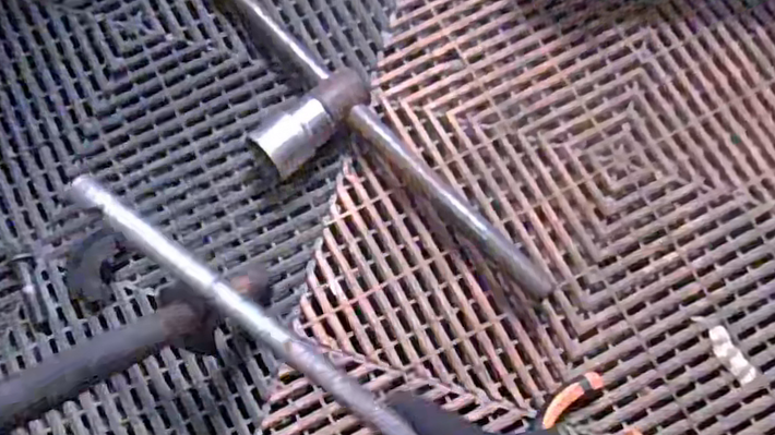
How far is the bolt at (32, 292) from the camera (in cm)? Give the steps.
Endpoints: (20, 252), (46, 333)
Physical span ≈ 6.3 cm
Span in pixels = √((46 − 20)² + (333 − 252)²) = 85 px
Focal length ≈ 710 px
Distance = focal length × physical span ÷ span in pixels = 710 × 6.3 ÷ 85 = 52.6 cm
